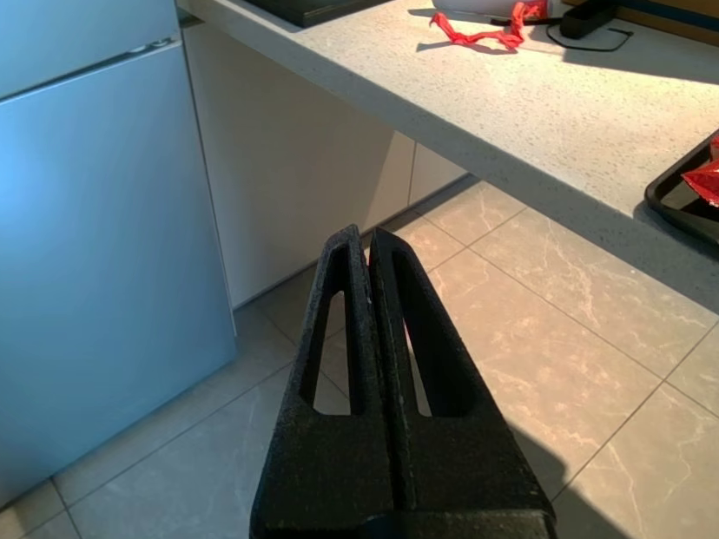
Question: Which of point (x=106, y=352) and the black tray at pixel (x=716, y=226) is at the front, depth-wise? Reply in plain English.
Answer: The closer one is the black tray at pixel (x=716, y=226).

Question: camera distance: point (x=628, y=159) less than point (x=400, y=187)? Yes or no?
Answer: Yes.

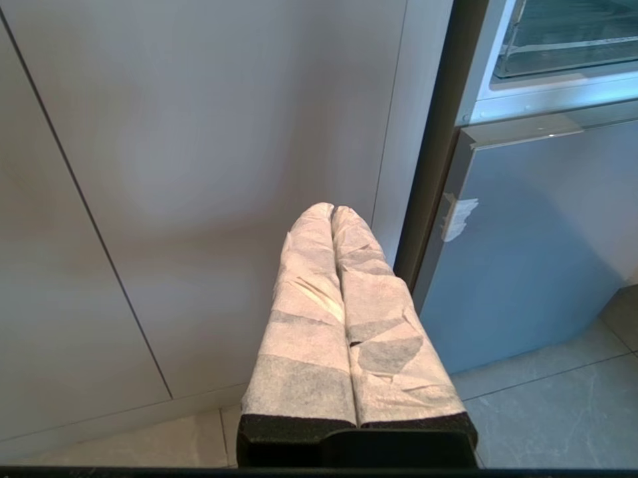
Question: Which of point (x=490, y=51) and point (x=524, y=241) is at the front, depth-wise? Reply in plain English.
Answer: The closer one is point (x=490, y=51).

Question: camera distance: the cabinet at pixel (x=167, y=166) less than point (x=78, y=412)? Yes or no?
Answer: Yes.

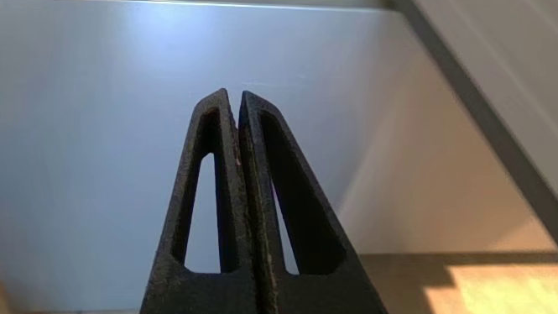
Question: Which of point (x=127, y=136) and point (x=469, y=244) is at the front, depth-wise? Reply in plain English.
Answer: The closer one is point (x=127, y=136).

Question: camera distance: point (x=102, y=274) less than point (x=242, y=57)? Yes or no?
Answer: No.

